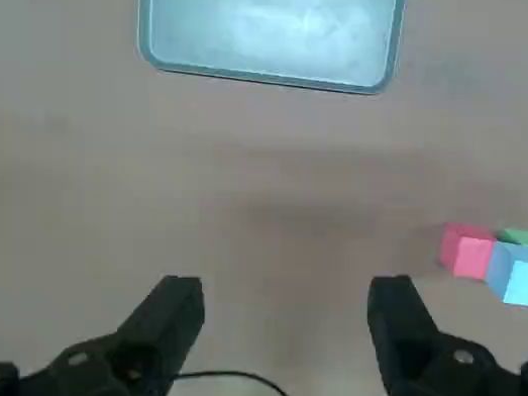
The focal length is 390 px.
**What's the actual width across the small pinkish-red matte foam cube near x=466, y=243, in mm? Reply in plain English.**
The estimated width of the small pinkish-red matte foam cube near x=466, y=243 is 69 mm.

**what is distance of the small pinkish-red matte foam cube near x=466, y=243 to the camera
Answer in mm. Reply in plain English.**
The small pinkish-red matte foam cube near x=466, y=243 lies at roughly 543 mm from the camera.

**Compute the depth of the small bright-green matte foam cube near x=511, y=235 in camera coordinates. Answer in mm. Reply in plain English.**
The z-distance from the camera to the small bright-green matte foam cube near x=511, y=235 is 580 mm.

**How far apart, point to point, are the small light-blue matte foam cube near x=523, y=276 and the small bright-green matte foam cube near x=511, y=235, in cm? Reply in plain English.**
In the real scene, the small light-blue matte foam cube near x=523, y=276 and the small bright-green matte foam cube near x=511, y=235 are separated by 10.1 cm, point to point.

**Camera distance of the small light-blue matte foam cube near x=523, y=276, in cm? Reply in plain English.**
Relative to the camera, the small light-blue matte foam cube near x=523, y=276 sits at a depth of 49.0 cm.

